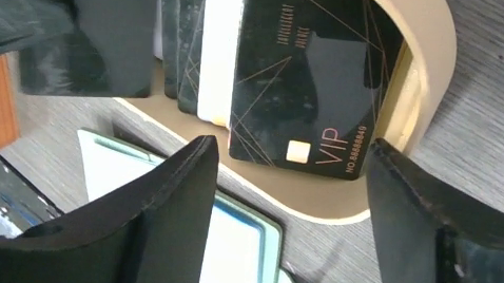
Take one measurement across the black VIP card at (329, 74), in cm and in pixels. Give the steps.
Real size ~ 5.3 cm
Endpoints: (238, 57), (387, 85)
Apparent size = sqrt((387 - 238)**2 + (85 - 57)**2) = 152 px
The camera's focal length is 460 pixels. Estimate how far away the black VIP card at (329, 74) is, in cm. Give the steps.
Distance from the camera = focal length * real size / apparent size = 460 * 5.3 / 152 = 16.0 cm
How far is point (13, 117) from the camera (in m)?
0.390
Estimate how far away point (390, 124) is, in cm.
16.9
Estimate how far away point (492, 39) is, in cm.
15.2
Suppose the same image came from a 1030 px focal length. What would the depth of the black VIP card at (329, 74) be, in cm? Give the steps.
Distance from the camera = focal length * real size / apparent size = 1030 * 5.3 / 152 = 35.9 cm
